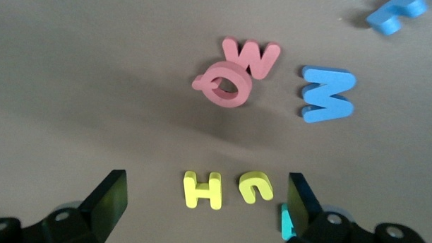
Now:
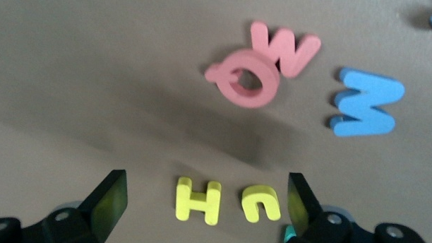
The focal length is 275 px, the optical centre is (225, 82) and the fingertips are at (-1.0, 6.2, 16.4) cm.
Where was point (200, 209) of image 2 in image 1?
[205, 197]
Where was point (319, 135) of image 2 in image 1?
[293, 123]
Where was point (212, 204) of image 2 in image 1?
[215, 191]
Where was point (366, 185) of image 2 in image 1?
[341, 162]
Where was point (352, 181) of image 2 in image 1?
[329, 160]
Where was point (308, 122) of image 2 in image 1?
[282, 113]
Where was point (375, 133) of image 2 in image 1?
[339, 116]
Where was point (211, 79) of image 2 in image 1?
[197, 88]
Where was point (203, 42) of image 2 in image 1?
[187, 58]
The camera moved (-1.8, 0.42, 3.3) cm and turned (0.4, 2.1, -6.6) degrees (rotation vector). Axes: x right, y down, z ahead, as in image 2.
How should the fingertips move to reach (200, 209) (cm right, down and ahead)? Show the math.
Same point in image 1: (205, 197)
Lens distortion: small
Without the rotation = (205, 197) rotated by (-0.4, -2.1, 6.6) degrees = (181, 196)
Parallax in x = 181 − 200 = -19 px
Pixels from centre = 181 − 225 = -44 px
Depth = (focal length × move right − pixels from centre × move ahead) ÷ parallax = (275 × (-1.8) − (-44) × 3.3) ÷ (-19) = (-495 − (-145.2)) ÷ (-19) = -349.8 ÷ (-19) = 18.4 cm
Right of the camera = (x − centre x) × depth ÷ focal length = (200 − 225) × 18.4 ÷ 275 = -1.7 cm
Down from the camera = (y − centre y) × depth ÷ focal length = (209 − 82) × 18.4 ÷ 275 = 8.5 cm
Offset = (right, down, depth) − fingertips = (-1.7, 8.5, 18.4) − (-1.0, 6.2, 16.4) = (-0.7, 2.3, 2.0) cm
Between the fingers? no
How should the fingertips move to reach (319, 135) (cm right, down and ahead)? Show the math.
Same point in image 1: (293, 123)
Lens distortion: small
Without the rotation = (293, 123) rotated by (-0.4, -2.1, 6.6) degrees = (277, 132)
Parallax in x = 277 − 319 = -42 px
Pixels from centre = 277 − 225 = 52 px
Depth = (focal length × move right − pixels from centre × move ahead) ÷ parallax = (275 × (-1.8) − 52 × 3.3) ÷ (-42) = (-495 − 171.6) ÷ (-42) = -666.6 ÷ (-42) = 15.9 cm
Right of the camera = (x − centre x) × depth ÷ focal length = (319 − 225) × 15.9 ÷ 275 = 5.4 cm
Down from the camera = (y − centre y) × depth ÷ focal length = (135 − 82) × 15.9 ÷ 275 = 3.1 cm
Offset = (right, down, depth) − fingertips = (5.4, 3.1, 15.9) − (-1.0, 6.2, 16.4) = (6.4, -3.1, -0.5) cm
Between the fingers? no
